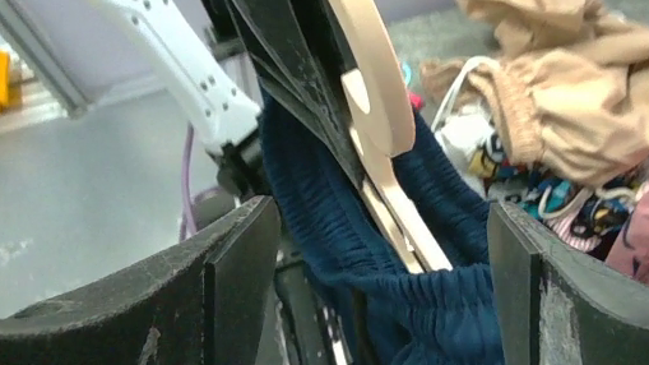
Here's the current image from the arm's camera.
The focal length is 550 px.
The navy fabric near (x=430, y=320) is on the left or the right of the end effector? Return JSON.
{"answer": "right"}
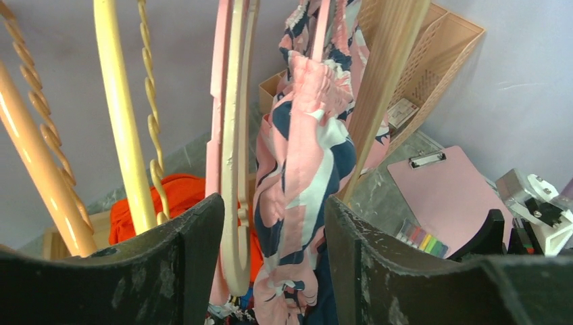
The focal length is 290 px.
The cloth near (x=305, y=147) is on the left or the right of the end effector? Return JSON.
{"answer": "right"}
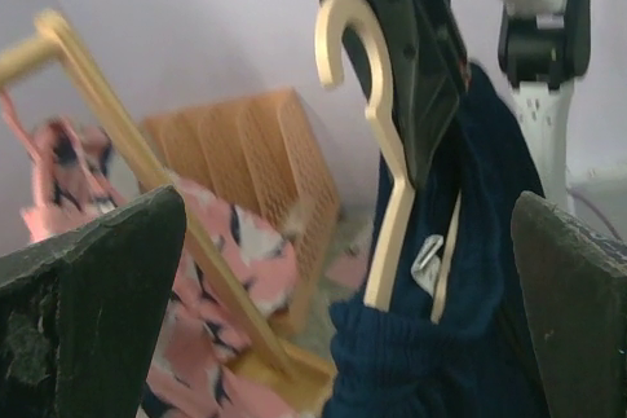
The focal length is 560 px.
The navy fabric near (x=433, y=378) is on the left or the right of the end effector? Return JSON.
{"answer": "right"}
